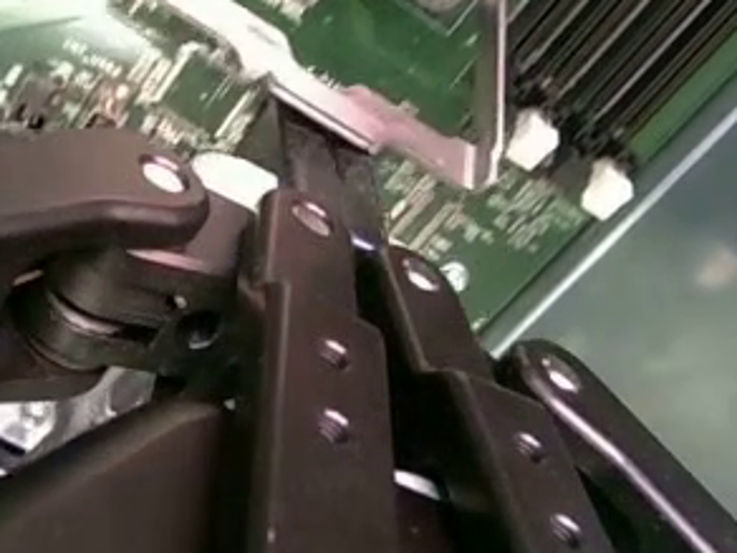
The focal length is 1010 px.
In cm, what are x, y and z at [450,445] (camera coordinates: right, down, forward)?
(0.8, 1.6, 9.9)

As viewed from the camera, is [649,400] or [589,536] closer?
[589,536]

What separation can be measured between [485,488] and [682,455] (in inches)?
4.11

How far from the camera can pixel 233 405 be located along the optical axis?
3.58 inches

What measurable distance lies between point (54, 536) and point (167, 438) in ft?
0.056

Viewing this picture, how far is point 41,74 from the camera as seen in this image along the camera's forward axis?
19.6 centimetres

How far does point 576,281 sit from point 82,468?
172 mm

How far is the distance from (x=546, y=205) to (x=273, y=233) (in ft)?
0.414

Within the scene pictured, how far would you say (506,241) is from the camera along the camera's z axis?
234 mm

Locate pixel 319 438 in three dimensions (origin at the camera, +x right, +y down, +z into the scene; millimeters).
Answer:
(-4, 13, 82)

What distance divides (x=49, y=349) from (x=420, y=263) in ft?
0.172

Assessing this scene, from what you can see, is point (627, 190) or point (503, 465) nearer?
point (503, 465)

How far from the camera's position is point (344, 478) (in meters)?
0.079

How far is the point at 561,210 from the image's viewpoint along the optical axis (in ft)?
0.758

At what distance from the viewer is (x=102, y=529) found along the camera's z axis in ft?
0.229

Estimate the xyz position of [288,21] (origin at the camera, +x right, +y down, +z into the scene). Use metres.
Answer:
(-0.016, -0.051, 0.197)

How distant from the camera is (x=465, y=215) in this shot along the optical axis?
0.228 m

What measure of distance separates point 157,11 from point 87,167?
0.096 m

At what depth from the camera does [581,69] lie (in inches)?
8.17

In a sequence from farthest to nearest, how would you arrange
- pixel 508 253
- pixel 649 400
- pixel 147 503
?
pixel 508 253, pixel 649 400, pixel 147 503

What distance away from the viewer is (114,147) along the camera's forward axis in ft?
0.374

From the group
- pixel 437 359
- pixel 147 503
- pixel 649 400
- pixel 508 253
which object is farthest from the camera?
pixel 508 253

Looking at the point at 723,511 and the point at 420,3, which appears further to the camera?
the point at 420,3
